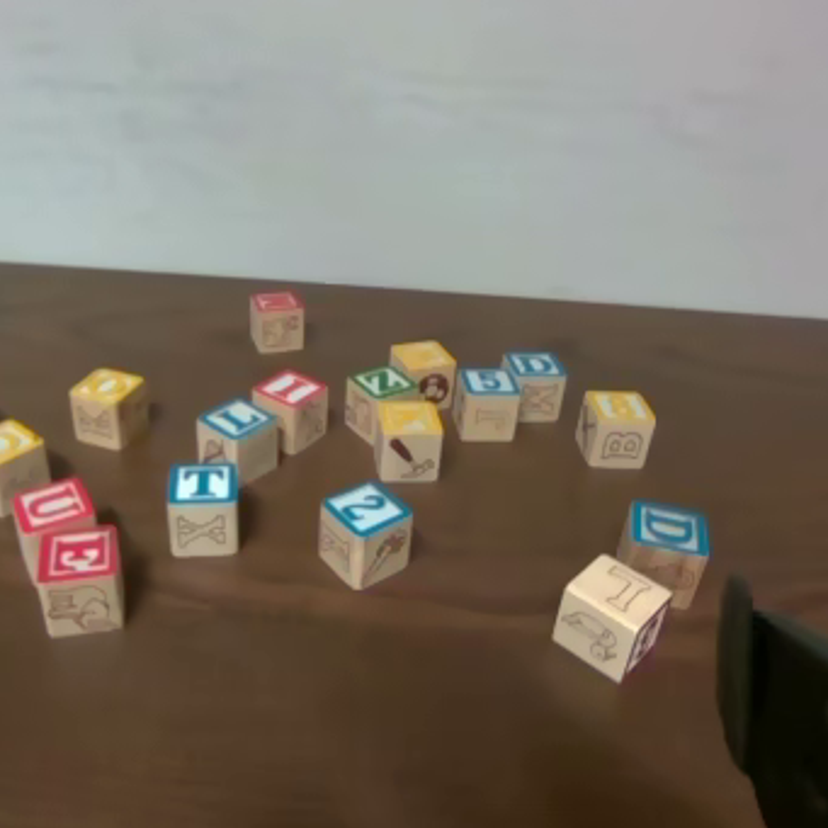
Operator: Suppose the block at (613, 600) is pushed on its right side, camera view. Does it slide toward the red-faced cube at (290, 397)?
Robot: yes
Operator: Moving a pointer leftward across the image, is the red-faced cube at (290, 397) reached after the block at (613, 600)?
Robot: yes
